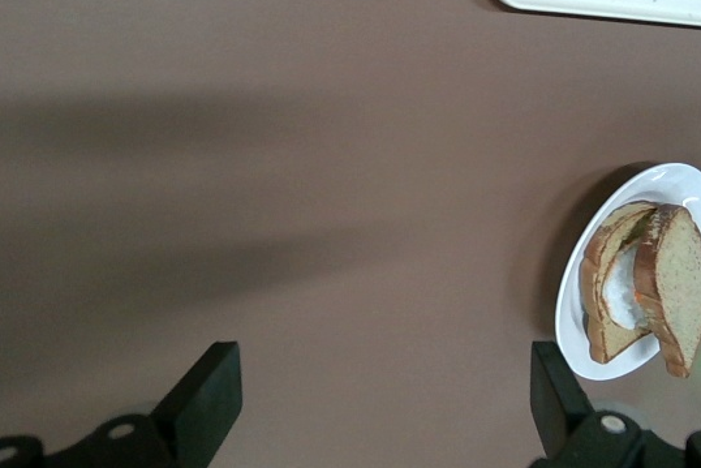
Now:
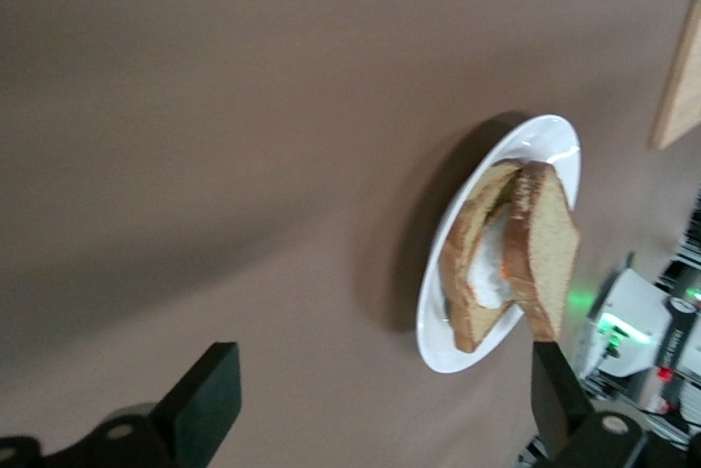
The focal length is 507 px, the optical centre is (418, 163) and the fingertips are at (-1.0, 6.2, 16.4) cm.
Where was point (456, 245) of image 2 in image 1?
[594, 262]
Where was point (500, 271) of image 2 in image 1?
[633, 293]
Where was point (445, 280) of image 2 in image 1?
[584, 294]
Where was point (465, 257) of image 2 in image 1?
[601, 274]
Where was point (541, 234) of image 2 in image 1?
[670, 262]
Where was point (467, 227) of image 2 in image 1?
[603, 247]
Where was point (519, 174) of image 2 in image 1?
[653, 211]
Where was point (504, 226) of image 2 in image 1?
[636, 251]
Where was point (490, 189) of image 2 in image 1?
[625, 220]
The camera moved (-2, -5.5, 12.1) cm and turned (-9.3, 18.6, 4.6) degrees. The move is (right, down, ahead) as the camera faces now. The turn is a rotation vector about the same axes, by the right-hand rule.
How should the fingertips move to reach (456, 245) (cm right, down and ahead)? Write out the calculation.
Match in image 1: (594, 262)
Lens distortion: small
Without the rotation = (594, 262) rotated by (9.3, -18.6, -4.6) degrees = (425, 168)
Disparity in y = 168 − 245 = -77 px
Pixels from centre = 168 − 163 = 5 px
Depth = (focal length × move down − pixels from centre × move ahead) / disparity = (507 × (-5.5) − 5 × 12.1) / (-77) = (-2788.5 − 60.5) / (-77) = -2849 / (-77) = 37.0 cm
Right of the camera = (x − centre x) × depth / focal length = (456 − 418) × 37.0 / 507 = 2.8 cm
Down from the camera = (y − centre y) × depth / focal length = (245 − 163) × 37.0 / 507 = 6.0 cm
From the fingertips = (right, down, depth) − fingertips = (2.8, 6.0, 37.0) − (-1.0, 6.2, 16.4) = (3.8, -0.2, 20.6) cm
Would the fingertips close on that exact spot? no
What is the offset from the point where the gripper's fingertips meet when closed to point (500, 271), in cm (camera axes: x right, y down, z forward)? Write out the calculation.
Match in image 1: (633, 293)
Lens distortion: small
Without the rotation = (633, 293) rotated by (9.3, -18.6, -4.6) degrees = (459, 191)
Disparity in y = 191 − 271 = -80 px
Pixels from centre = 191 − 163 = 28 px
Depth = (focal length × move down − pixels from centre × move ahead) / disparity = (507 × (-5.5) − 28 × 12.1) / (-80) = (-2788.5 − 338.8) / (-80) = -3127.3 / (-80) = 39.1 cm
Right of the camera = (x − centre x) × depth / focal length = (500 − 418) × 39.1 / 507 = 6.3 cm
Down from the camera = (y − centre y) × depth / focal length = (271 − 163) × 39.1 / 507 = 8.3 cm
From the fingertips = (right, down, depth) − fingertips = (6.3, 8.3, 39.1) − (-1.0, 6.2, 16.4) = (7.3, 2.1, 22.7) cm
Would the fingertips close on that exact spot? no
